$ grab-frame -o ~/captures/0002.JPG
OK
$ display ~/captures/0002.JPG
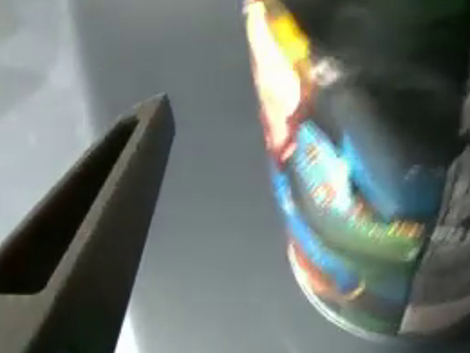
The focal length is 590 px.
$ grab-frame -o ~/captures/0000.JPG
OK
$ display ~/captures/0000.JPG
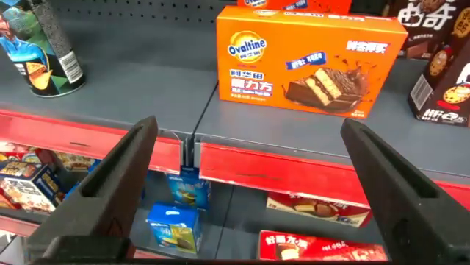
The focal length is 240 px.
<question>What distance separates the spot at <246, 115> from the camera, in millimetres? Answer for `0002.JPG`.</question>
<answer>233 mm.</answer>
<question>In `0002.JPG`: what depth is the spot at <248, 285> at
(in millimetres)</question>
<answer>206 mm.</answer>
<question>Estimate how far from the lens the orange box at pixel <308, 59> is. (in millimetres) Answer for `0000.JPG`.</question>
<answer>242 mm.</answer>
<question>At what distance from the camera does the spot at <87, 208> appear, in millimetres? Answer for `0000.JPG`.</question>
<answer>70 mm.</answer>
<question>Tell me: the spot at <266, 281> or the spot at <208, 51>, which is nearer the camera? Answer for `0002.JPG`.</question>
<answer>The spot at <266, 281>.</answer>
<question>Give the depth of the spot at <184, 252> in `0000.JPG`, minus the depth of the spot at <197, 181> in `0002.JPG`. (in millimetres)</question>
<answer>304 mm.</answer>
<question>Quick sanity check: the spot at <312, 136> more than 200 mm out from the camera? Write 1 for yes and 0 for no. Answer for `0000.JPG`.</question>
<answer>1</answer>
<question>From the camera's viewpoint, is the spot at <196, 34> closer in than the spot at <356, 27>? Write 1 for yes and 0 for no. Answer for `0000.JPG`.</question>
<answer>0</answer>
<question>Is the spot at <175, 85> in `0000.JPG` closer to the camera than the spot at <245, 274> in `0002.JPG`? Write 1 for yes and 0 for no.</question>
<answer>0</answer>
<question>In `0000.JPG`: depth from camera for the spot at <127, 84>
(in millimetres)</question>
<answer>330 mm.</answer>
